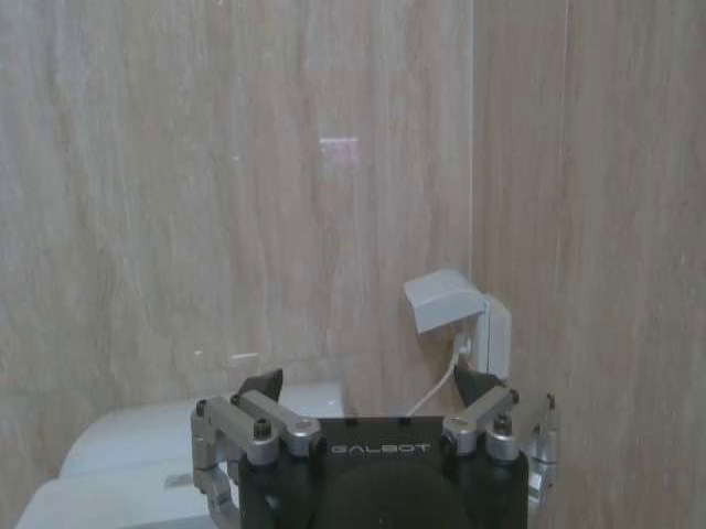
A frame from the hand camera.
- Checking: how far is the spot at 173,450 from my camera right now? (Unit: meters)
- 0.495 meters.
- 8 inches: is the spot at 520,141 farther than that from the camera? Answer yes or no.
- Yes.
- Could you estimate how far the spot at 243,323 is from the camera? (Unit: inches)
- Approximately 26.4 inches.
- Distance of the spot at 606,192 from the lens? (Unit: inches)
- It's 14.6 inches away.
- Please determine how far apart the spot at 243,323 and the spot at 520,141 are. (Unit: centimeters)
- I'd say 52.4 centimeters.
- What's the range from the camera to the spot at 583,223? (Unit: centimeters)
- The spot at 583,223 sits about 40.4 centimeters away.
